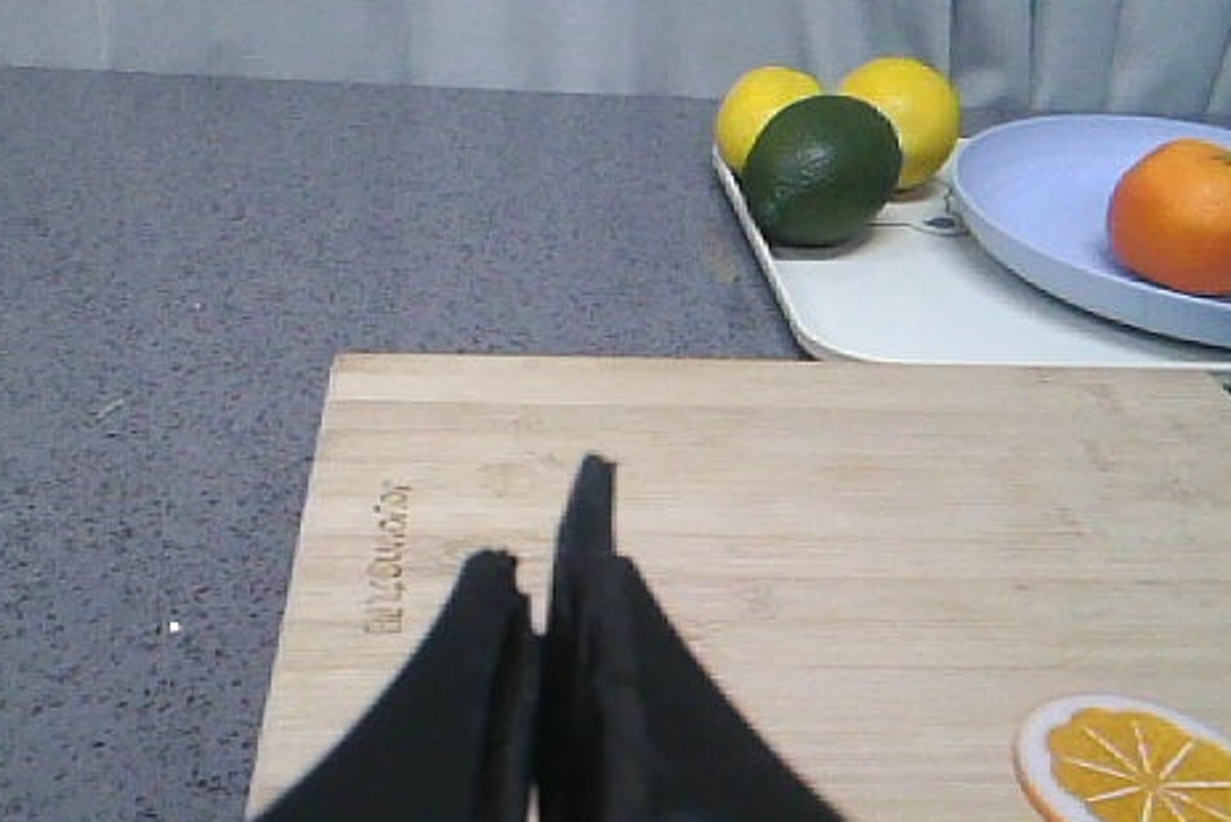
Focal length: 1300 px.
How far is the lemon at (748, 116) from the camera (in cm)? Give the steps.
Physical size ≈ 5.6 cm
Opposite edges: (718, 147), (795, 70)
Size in pixels = sqrt((795 - 718)^2 + (147 - 70)^2) = 109 px
Distance from the camera = focal length * physical size / size in pixels = 1300 * 5.6 / 109 = 66.8 cm
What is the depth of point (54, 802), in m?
0.309
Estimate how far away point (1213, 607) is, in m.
0.370
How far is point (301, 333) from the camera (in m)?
0.524
